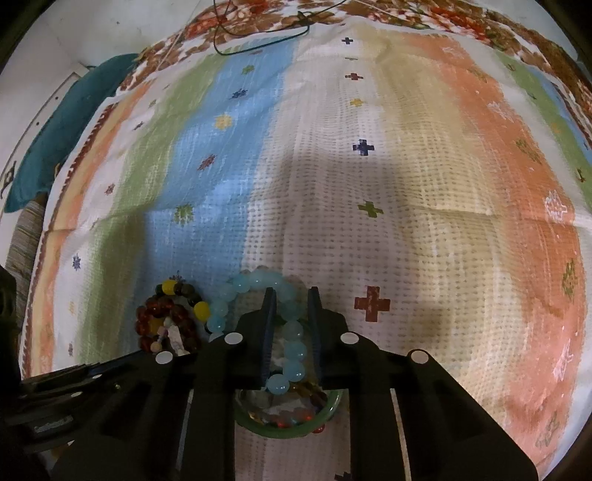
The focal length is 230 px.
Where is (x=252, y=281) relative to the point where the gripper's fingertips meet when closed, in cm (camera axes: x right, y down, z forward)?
(-2.7, -1.3, 0.4)

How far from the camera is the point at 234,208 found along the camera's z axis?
16.0cm

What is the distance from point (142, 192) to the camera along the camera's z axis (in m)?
0.202

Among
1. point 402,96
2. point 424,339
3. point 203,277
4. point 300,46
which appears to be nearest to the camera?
point 424,339

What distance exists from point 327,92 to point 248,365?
0.232 m

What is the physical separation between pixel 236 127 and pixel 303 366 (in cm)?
20.8

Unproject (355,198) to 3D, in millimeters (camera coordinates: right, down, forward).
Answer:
(38, -27, 139)

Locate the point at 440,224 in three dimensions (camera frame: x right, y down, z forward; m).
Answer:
(0.089, -0.010, 0.119)

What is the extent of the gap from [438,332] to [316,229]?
0.309ft

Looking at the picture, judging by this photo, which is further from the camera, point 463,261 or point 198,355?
point 463,261

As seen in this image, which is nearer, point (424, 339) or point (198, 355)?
point (198, 355)

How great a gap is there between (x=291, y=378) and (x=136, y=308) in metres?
0.144

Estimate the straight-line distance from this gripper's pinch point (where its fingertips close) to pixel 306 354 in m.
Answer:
0.032

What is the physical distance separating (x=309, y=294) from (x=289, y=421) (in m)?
0.077

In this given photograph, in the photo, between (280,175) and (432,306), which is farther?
(280,175)

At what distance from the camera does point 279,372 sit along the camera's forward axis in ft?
0.370

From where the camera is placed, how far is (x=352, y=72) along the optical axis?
19.8 cm

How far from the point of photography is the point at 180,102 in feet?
0.848

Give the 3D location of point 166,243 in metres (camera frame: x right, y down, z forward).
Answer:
(-0.106, 0.001, 0.167)

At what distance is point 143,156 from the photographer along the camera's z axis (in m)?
0.230

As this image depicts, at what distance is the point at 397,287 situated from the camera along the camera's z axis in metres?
0.114

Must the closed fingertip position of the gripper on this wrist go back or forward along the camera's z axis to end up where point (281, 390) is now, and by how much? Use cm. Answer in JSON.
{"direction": "back", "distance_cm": 3.0}

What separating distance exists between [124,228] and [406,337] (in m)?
0.260

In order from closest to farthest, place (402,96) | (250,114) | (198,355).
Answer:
1. (198,355)
2. (402,96)
3. (250,114)

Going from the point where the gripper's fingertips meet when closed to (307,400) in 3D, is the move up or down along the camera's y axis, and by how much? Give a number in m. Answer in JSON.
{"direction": "down", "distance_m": 0.051}

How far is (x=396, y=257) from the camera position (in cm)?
12.0

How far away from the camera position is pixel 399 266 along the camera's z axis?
11.8cm
